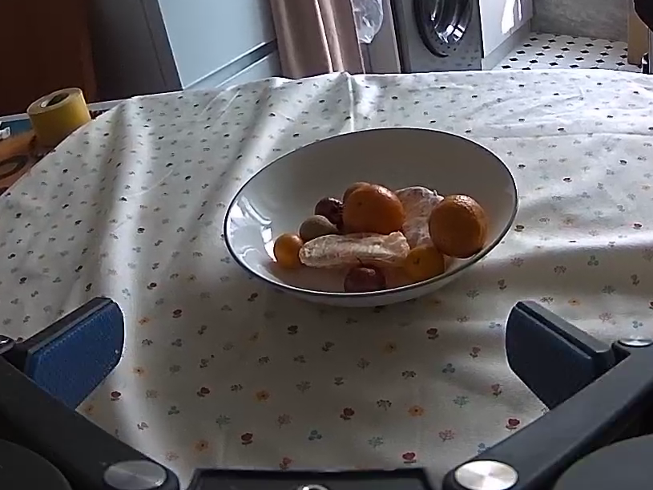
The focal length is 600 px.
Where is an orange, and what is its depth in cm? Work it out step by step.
Location: (457, 223)
Edge pixels: (429, 226), (488, 226)
Apparent size = 488 - 429 = 59 px
True size ≈ 3.7 cm
Distance = focal length * true size / apparent size = 600 * 3.7 / 59 = 37.6 cm
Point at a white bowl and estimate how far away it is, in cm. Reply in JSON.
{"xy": [395, 157], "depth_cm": 49.1}
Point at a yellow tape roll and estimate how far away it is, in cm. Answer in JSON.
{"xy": [56, 114], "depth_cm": 72.5}
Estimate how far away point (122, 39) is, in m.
1.297
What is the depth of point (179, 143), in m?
0.658
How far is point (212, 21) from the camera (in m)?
1.328
